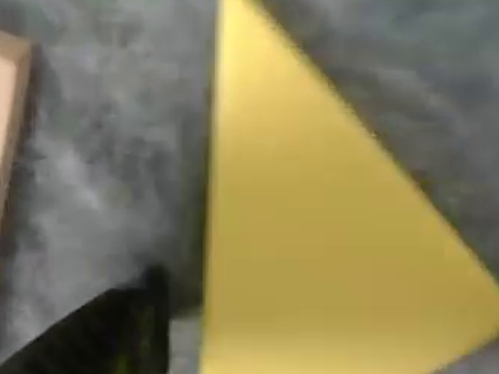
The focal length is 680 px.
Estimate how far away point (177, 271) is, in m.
0.111
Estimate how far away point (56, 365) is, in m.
0.095
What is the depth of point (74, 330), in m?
0.101
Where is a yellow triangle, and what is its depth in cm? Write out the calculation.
Pixel: (345, 291)
Edge pixels: (207, 240), (473, 255)
Span in pixels = sqrt((473 - 207)^2 + (255 - 240)^2) = 266 px
Physical span: about 3.9 cm
Depth = focal length * physical span / span in pixels = 680 * 3.9 / 266 = 10.0 cm
